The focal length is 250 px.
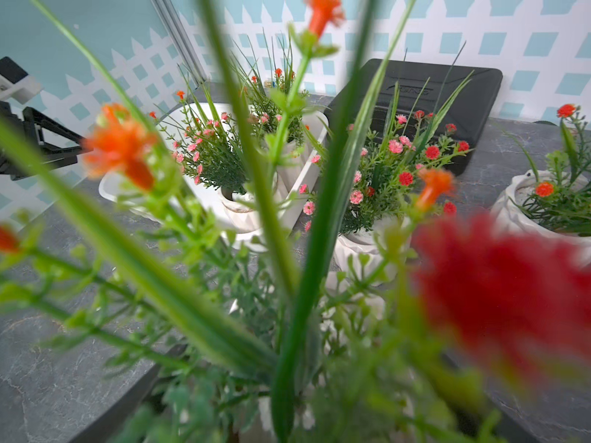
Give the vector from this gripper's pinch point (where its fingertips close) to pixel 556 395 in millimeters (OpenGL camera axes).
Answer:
(220, -91, -110)

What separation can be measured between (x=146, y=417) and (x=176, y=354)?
19 millimetres

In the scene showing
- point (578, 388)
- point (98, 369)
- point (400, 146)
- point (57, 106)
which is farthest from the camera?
point (57, 106)

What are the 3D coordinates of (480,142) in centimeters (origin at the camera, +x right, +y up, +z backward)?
(29.7, 11.8, -38.0)

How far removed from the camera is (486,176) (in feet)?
1.123

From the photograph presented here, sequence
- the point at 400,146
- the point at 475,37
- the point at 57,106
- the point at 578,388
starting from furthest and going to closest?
the point at 57,106 > the point at 475,37 > the point at 578,388 > the point at 400,146

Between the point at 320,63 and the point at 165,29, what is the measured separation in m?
0.494

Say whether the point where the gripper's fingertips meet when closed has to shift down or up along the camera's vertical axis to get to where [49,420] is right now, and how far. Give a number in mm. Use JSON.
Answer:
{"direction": "down", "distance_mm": 166}

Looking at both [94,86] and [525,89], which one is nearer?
[525,89]

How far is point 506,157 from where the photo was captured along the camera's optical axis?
35.2cm

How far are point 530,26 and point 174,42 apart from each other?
2.788 feet

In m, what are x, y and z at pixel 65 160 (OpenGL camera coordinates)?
(-0.324, 0.081, -0.364)

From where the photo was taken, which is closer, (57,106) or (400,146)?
(400,146)

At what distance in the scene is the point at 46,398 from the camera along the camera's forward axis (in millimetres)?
320

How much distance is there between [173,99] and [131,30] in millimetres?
178

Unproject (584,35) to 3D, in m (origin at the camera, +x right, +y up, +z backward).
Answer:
(0.396, 0.237, -0.315)

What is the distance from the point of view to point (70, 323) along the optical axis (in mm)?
80

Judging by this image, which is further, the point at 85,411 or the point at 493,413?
the point at 85,411

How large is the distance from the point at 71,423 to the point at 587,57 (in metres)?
0.793

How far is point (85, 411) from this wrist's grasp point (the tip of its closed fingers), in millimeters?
354

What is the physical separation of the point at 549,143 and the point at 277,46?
1.868 feet

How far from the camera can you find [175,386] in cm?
8.2

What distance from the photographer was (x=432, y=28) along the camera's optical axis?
40.4 centimetres

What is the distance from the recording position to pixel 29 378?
13.45 inches

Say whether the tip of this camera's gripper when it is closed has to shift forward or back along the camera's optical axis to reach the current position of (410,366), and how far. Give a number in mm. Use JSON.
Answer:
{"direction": "back", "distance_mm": 29}

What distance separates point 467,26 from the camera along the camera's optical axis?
0.377 m

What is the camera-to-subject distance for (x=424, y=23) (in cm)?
40.6
